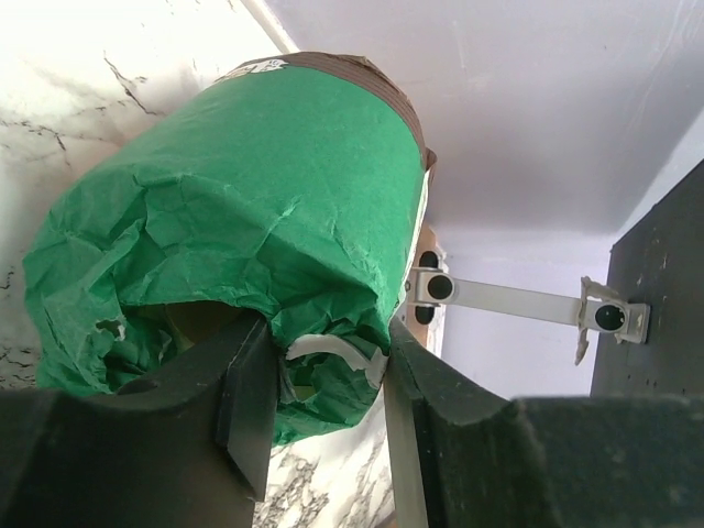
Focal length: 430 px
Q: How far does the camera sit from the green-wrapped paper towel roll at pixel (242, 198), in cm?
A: 10.4 centimetres
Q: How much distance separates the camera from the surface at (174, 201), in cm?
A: 10.5 centimetres
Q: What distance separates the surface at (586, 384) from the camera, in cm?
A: 84.5 centimetres
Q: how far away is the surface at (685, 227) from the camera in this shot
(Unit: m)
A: 0.363 metres
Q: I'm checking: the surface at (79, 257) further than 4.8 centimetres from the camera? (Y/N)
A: Y
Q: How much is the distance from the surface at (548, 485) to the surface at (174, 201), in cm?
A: 10.0 centimetres
